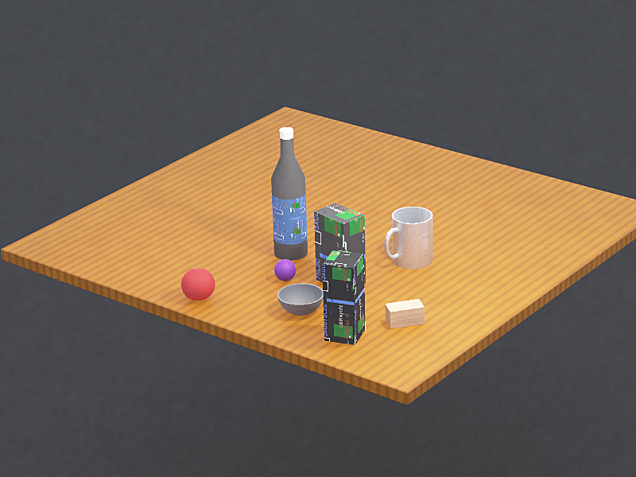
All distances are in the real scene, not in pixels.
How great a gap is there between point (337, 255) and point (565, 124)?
3371mm

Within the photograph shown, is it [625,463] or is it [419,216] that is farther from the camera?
[625,463]

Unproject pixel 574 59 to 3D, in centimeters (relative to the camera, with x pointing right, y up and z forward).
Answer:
(103.0, 72.0, 779.0)

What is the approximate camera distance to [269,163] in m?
4.838

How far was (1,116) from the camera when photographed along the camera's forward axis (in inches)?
291.46

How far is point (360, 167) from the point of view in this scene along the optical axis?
4.800 metres

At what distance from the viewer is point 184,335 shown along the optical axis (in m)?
5.789

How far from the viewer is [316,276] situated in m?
4.248

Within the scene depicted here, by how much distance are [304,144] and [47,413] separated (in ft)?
3.679

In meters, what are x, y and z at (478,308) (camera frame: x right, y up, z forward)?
(0.341, -0.149, 4.111)

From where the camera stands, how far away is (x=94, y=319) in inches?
231.94

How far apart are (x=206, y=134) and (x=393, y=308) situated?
3.246m

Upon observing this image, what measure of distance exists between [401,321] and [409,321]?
0.69 inches

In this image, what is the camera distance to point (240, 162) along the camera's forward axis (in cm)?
484.7

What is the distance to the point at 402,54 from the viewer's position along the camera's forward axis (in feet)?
25.896

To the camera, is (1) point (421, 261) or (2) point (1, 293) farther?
(2) point (1, 293)

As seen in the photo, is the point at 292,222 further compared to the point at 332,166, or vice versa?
the point at 332,166

